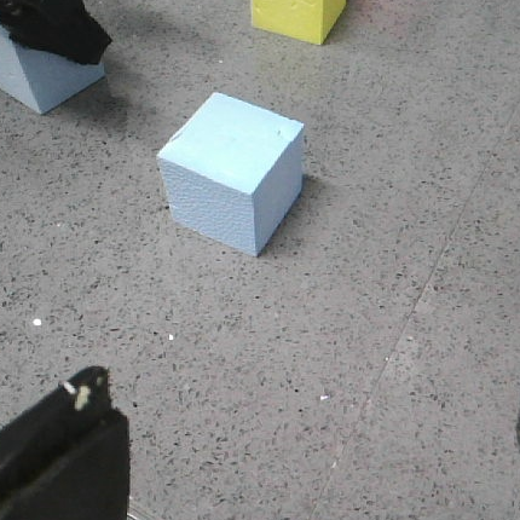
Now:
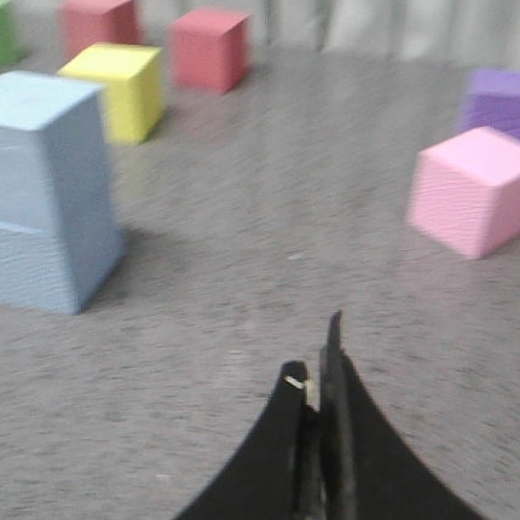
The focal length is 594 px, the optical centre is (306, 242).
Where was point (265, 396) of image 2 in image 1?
[434, 397]
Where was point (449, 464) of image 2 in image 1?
out of view
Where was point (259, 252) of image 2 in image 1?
[441, 215]
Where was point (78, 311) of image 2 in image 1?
[258, 254]
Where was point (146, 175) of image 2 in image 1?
[327, 91]
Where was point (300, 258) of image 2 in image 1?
[485, 231]
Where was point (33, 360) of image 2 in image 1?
[217, 304]
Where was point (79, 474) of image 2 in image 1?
[259, 440]
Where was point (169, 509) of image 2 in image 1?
[340, 499]
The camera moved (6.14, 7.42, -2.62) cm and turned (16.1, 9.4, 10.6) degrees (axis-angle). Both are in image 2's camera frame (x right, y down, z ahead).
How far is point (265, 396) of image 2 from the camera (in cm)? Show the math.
Same point in image 1: (434, 397)
Lens distortion: small
Without the rotation = (434, 397) rotated by (-16.1, -9.4, -10.6) degrees = (388, 566)
Shift in y = 566 − 396 = 170 px
Pixels from centre = 566 − 242 = 324 px
Depth = (focal length × move down − pixels from centre × move ahead) ÷ shift = (594 × 7.42 − 324 × (-2.62)) ÷ 170 = (4407.48 − (-848.88)) ÷ 170 = 5256.36 ÷ 170 = 30.9 cm
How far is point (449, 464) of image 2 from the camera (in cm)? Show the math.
Same point in image 1: out of view, so can't triangulate
Depth by eye ≈ 28.4 cm
